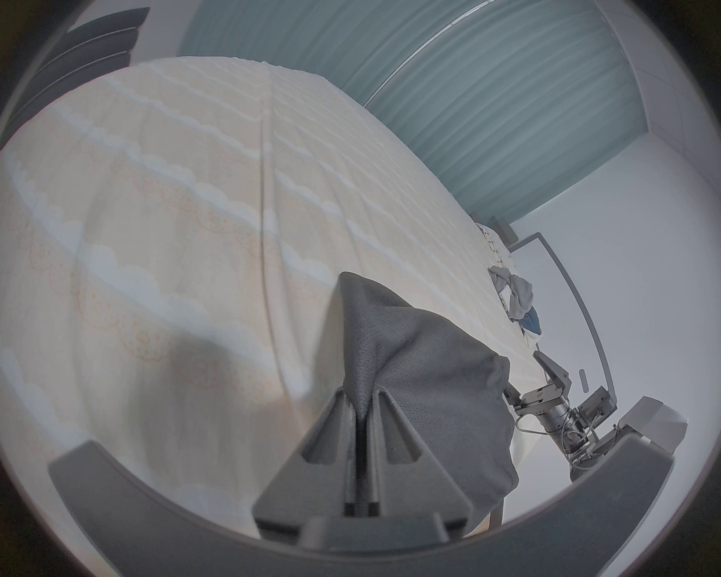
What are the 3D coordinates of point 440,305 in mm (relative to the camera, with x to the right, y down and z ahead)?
(107, 22, 247)

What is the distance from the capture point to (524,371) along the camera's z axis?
1.726ft

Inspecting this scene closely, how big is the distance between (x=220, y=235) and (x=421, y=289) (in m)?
0.207

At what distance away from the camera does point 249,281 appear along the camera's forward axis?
0.324 ft

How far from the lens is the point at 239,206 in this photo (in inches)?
4.46

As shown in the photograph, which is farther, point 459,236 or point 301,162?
point 459,236

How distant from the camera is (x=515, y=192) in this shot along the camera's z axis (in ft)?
4.456

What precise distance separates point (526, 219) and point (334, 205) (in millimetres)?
2147

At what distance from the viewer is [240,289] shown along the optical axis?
93mm

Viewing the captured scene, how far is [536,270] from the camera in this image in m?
1.205

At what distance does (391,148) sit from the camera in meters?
0.580

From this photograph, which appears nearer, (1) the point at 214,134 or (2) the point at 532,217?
(1) the point at 214,134

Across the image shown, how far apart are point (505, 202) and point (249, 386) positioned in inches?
84.98

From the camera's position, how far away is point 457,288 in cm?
32.7

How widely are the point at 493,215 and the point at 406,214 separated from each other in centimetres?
187.6

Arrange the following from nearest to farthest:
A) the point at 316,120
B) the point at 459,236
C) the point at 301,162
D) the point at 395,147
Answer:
the point at 301,162, the point at 316,120, the point at 459,236, the point at 395,147

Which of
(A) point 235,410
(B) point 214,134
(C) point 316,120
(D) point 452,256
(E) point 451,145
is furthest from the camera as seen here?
(E) point 451,145

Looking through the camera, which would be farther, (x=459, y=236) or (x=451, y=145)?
(x=451, y=145)

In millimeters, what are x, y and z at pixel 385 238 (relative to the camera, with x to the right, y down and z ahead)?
(31, -60, 227)

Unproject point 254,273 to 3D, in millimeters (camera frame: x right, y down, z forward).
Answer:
(-59, -9, 103)

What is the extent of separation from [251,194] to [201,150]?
0.204 feet

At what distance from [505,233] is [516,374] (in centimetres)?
160.5

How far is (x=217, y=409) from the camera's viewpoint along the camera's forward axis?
0.063m
